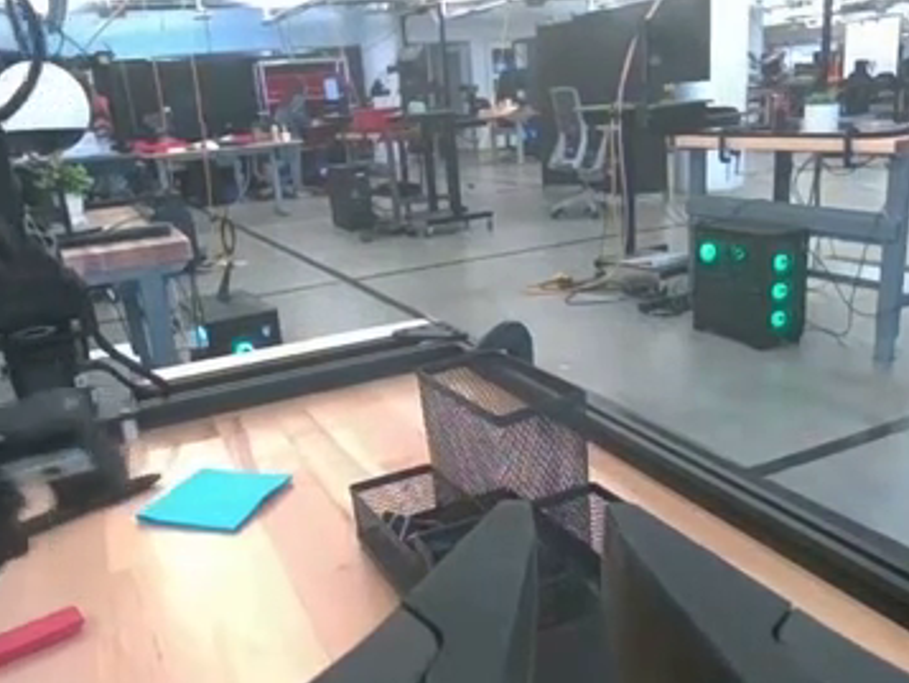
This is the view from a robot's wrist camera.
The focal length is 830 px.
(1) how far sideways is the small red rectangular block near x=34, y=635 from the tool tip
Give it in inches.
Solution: 9.8in left
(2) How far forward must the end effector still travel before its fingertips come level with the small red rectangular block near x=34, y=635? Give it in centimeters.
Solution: 26.1cm
